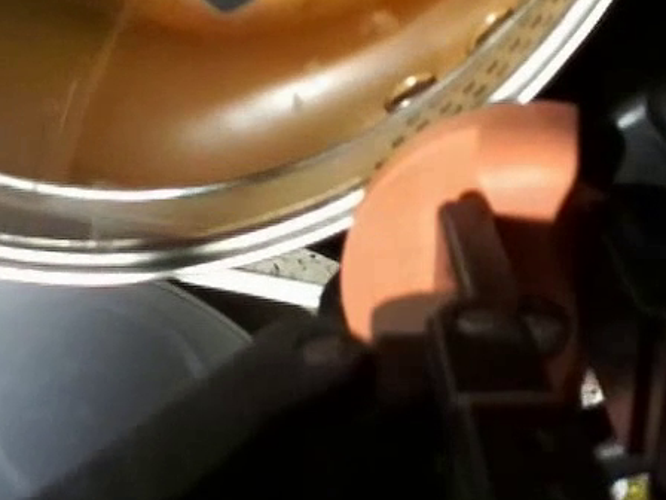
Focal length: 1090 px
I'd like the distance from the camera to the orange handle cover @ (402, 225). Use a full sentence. Seen from the camera, the orange handle cover @ (402, 225) lies at a depth of 164 mm.
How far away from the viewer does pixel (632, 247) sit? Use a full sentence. The distance from the camera to pixel (632, 247) is 149 mm.
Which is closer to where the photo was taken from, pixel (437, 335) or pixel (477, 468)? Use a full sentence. In this photo, of pixel (437, 335) and pixel (477, 468), the one closer to the camera is pixel (477, 468).
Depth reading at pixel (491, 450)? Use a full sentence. In this image, the depth of pixel (491, 450) is roughly 98 mm.
